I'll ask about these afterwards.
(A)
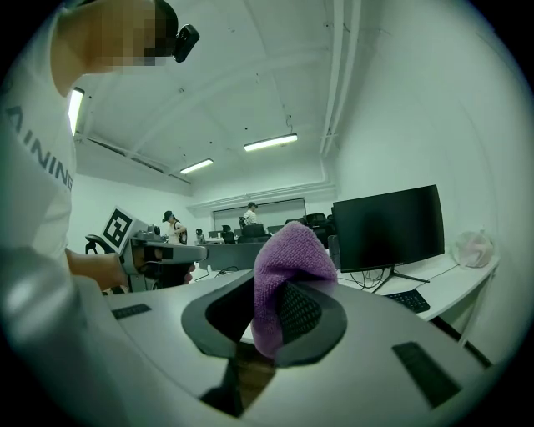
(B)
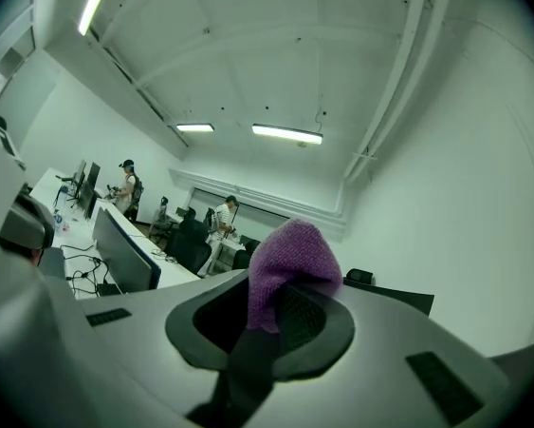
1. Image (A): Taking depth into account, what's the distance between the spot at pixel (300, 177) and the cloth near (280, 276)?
Approx. 4.11m
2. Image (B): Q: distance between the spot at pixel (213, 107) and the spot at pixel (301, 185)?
Approx. 2.90m
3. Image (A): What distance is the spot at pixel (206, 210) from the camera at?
Approx. 5.02m
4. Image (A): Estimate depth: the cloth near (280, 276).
Approx. 0.07m
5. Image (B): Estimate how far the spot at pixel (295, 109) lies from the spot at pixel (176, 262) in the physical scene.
Approx. 2.90m
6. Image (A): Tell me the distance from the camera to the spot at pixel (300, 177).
Approx. 3.90m
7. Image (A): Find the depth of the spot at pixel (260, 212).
Approx. 4.54m
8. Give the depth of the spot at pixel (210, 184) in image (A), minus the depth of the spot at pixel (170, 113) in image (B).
1.60m
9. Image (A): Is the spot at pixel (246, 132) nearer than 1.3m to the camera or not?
Nope
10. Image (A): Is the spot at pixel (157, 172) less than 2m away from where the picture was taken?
Nope
